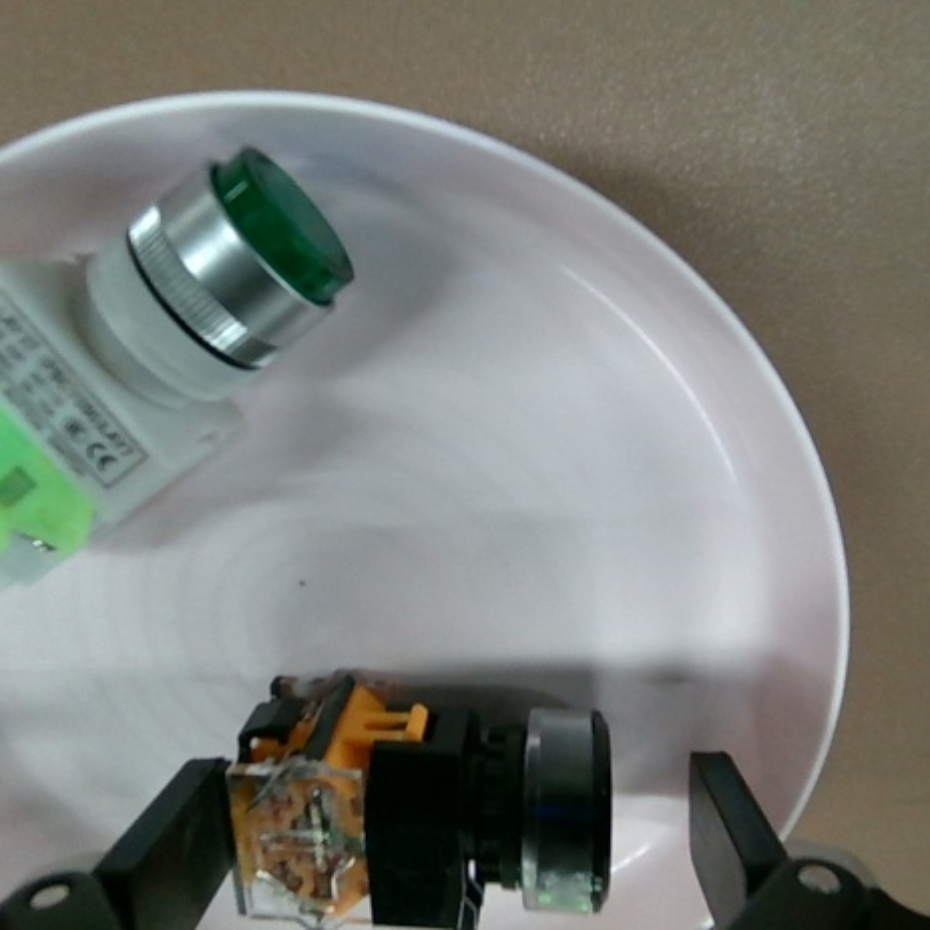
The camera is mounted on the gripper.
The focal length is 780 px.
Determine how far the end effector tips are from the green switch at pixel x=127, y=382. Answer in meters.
0.102 metres.
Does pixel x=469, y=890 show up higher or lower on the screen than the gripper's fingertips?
Lower.
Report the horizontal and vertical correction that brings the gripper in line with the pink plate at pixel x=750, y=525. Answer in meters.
Right: 0.053 metres, up: 0.055 metres.
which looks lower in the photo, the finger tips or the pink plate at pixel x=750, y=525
The finger tips.
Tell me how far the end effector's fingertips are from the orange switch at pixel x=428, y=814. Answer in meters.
0.031 metres.
